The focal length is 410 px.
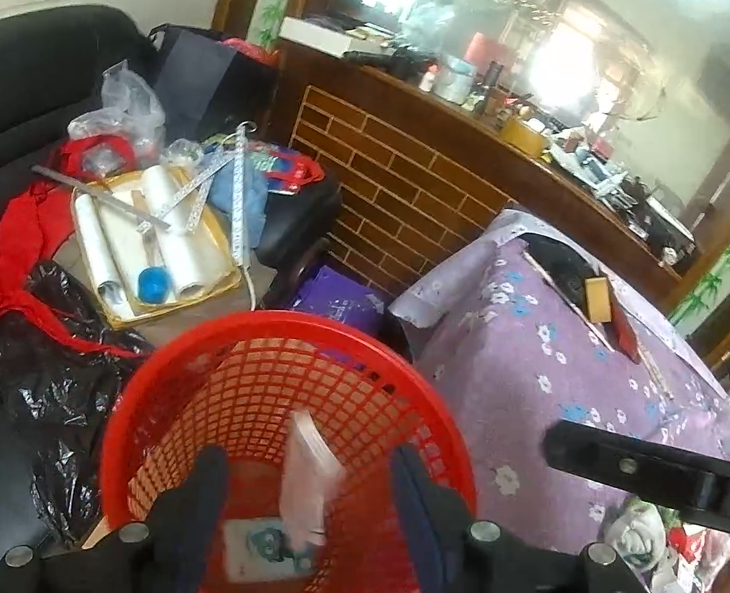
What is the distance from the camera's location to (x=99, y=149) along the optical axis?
0.648m

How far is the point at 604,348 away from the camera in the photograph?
514 millimetres

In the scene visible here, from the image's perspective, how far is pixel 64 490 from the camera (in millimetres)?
369

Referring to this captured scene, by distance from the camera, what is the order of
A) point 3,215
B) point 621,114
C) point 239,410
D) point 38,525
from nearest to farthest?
point 239,410 < point 38,525 < point 3,215 < point 621,114

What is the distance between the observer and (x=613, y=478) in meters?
0.114

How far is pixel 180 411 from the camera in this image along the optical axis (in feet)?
0.726

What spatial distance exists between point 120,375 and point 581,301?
677 mm

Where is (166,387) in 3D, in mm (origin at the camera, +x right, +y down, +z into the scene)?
(-109, 49, 200)

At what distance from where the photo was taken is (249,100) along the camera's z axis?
976 millimetres

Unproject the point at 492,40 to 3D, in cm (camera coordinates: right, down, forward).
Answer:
(35.3, -67.9, 88.2)

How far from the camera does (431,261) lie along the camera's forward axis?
106.0 centimetres

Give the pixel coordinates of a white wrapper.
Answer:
(307, 475)

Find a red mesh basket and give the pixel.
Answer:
(274, 321)

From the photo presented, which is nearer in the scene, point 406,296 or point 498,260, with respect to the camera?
point 498,260

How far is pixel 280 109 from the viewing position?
1.069 metres

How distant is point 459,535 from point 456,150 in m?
0.932

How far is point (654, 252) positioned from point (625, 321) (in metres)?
0.397

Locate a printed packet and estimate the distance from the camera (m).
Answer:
(264,551), 0.283 m

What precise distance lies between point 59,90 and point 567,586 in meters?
1.040

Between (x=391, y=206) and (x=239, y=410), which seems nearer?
(x=239, y=410)
